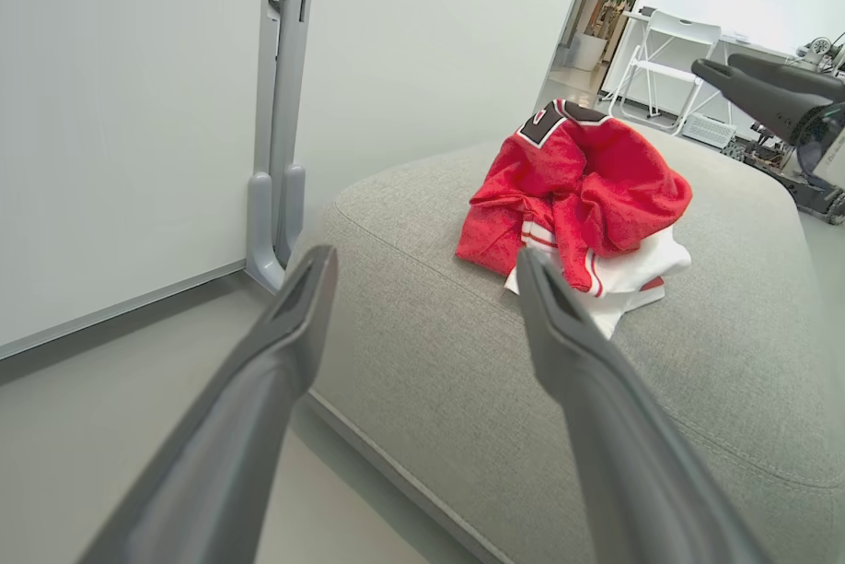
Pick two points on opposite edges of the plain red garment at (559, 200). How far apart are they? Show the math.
Actual span ≈ 14.3 cm
Edges: (493, 162), (638, 246)
Span in the image = √((638 - 493)² + (246 - 162)²) = 168 px
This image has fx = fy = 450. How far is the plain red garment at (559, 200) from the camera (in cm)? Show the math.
Depth = focal length · actual span / span in the image = 450 · 14.3 / 168 = 38.3 cm
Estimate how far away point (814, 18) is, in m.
2.865
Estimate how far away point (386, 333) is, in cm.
42.5
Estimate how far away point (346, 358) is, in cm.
46.2
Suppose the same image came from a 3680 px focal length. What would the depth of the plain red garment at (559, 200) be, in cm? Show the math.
Depth = focal length · actual span / span in the image = 3680 · 14.3 / 168 = 313.2 cm
